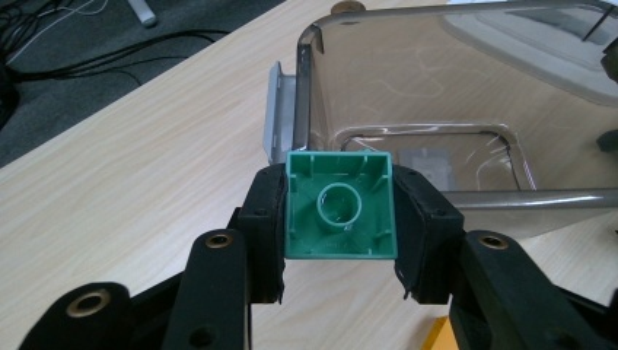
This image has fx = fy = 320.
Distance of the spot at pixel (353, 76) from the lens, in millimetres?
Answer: Looks like 290 millimetres.
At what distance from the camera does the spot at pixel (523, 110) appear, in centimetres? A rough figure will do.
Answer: Roughly 32 centimetres.
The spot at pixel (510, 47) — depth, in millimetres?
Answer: About 261 millimetres.
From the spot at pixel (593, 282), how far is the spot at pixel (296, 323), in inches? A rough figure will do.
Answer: 10 inches or so.
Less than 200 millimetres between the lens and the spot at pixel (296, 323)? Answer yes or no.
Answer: No
